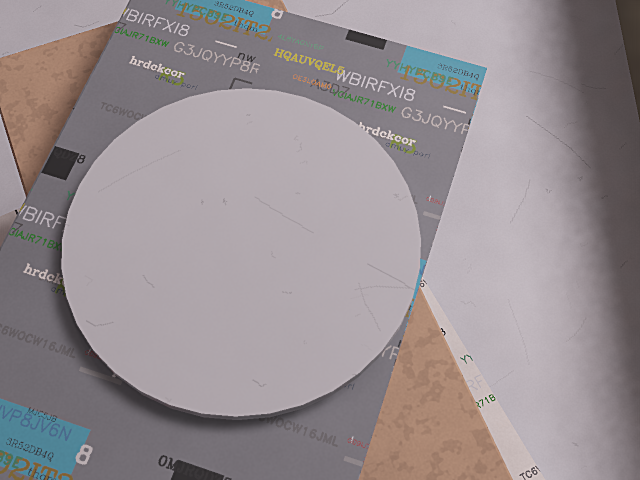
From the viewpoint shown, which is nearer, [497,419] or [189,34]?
[189,34]

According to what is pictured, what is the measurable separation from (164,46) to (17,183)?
6.11 inches

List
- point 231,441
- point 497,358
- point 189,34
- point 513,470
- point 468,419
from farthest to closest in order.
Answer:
point 497,358 > point 513,470 > point 189,34 > point 468,419 > point 231,441

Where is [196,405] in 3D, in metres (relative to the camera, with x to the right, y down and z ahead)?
(-0.032, 0.043, 0.248)

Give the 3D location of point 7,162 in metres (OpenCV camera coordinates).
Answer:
(-0.141, -0.035, 0.429)

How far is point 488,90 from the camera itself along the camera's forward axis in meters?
0.45

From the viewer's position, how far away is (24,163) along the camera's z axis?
0.30m

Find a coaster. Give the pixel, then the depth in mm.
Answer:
[241, 253], 266 mm

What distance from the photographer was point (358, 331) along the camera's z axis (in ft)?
0.84

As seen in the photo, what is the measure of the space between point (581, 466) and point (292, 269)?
176 millimetres

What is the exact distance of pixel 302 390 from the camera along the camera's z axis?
25.0cm

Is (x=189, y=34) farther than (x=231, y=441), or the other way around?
(x=189, y=34)

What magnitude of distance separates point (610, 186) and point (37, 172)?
0.25 metres

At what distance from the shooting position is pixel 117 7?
465 millimetres

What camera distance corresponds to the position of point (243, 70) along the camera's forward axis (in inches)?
11.69

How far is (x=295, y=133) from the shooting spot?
0.928ft

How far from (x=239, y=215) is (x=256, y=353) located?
42 millimetres

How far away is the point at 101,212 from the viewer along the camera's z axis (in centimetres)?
27.1
